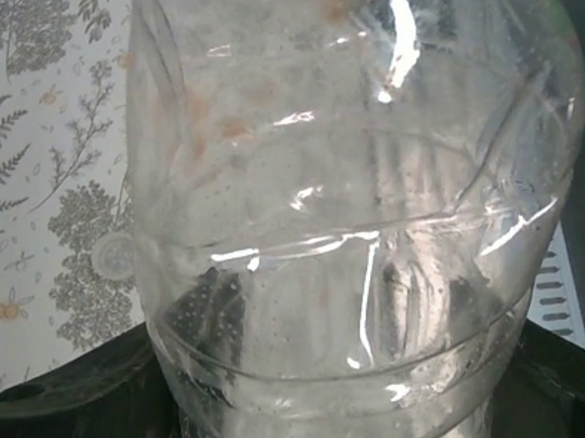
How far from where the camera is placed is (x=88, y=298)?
408 mm

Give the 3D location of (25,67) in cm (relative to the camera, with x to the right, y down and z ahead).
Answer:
(-20.8, -11.9, 47.0)

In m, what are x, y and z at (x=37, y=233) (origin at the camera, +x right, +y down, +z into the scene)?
(-0.179, 0.010, 0.425)

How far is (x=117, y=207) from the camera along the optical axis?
0.43 meters

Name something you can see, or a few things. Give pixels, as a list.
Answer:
- clear colourless plastic bottle (347,228)

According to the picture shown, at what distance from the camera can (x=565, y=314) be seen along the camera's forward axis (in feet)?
1.27

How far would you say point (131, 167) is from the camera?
1.409 ft

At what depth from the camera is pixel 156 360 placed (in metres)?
0.09

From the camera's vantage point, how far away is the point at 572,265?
39.8 cm

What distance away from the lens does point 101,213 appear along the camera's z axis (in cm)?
42.8

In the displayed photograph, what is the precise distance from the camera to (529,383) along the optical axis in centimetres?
8.2
